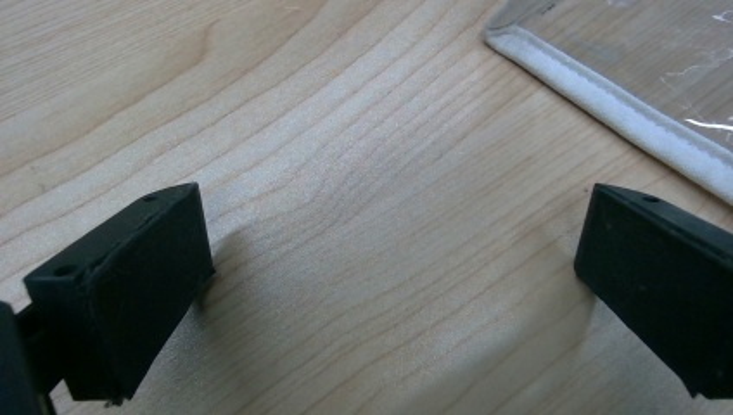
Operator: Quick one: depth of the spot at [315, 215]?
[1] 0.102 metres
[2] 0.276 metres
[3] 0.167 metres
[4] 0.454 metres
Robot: 1
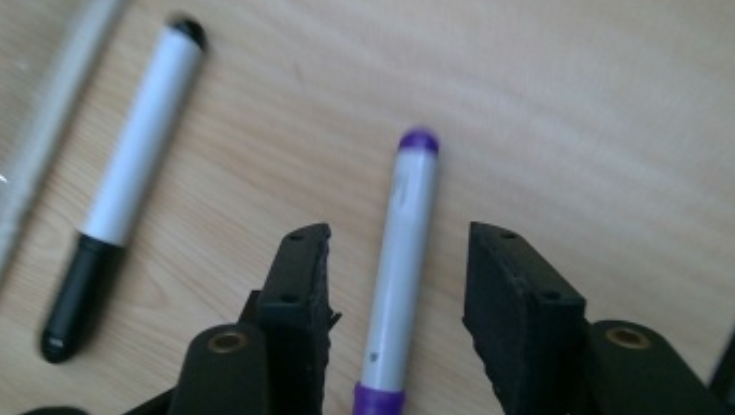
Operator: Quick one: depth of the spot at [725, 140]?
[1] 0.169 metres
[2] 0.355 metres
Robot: 1
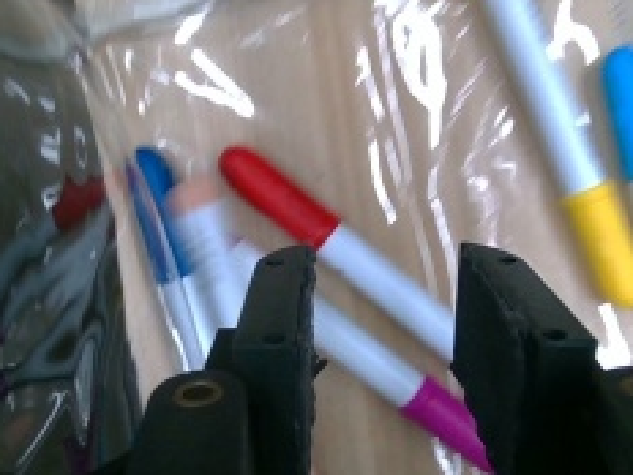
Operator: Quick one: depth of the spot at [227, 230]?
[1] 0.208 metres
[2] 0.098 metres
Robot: 1
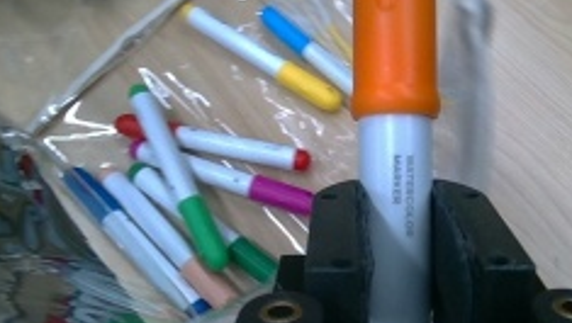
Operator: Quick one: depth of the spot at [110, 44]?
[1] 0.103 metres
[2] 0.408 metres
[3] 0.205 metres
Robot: 2
